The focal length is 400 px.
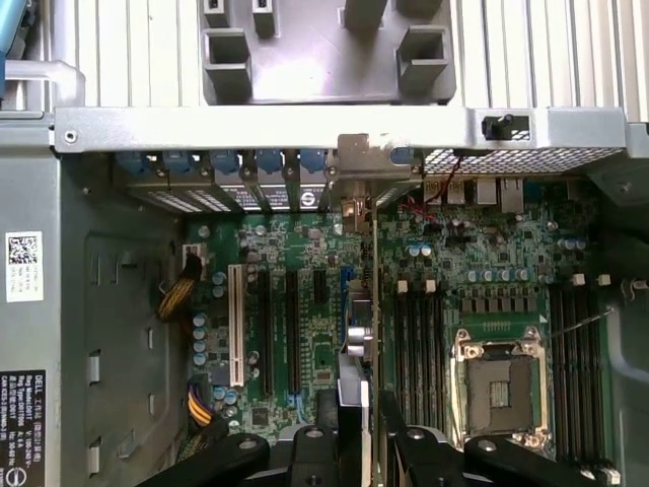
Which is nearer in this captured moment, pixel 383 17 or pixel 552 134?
pixel 552 134

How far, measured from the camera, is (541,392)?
1.003 ft

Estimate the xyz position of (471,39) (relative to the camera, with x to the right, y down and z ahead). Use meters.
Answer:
(0.128, -0.182, 0.344)

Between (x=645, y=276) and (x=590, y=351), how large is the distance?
70 mm

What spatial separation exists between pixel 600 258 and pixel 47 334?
1.192 feet

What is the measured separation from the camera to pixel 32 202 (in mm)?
146

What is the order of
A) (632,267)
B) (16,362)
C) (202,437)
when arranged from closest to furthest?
(16,362) → (202,437) → (632,267)

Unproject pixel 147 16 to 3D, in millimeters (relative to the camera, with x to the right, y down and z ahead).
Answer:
(-146, -191, 326)

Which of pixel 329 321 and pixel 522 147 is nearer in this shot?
pixel 522 147

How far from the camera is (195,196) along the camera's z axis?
21.8 cm

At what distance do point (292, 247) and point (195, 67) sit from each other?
0.562 ft

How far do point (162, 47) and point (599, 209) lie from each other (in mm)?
379

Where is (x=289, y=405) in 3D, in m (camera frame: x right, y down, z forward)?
(-0.025, 0.115, 0.292)

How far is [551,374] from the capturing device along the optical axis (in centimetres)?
30.9

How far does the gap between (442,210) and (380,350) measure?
0.382 ft

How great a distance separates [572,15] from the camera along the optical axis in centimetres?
35.2

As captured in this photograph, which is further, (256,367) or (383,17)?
(383,17)

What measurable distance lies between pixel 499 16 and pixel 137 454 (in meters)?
0.426

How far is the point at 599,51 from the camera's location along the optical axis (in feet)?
1.156

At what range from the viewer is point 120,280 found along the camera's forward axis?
0.198 m

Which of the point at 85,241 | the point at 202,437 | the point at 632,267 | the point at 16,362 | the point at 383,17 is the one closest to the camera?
the point at 16,362

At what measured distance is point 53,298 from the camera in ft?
0.479

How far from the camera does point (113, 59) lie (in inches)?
12.68
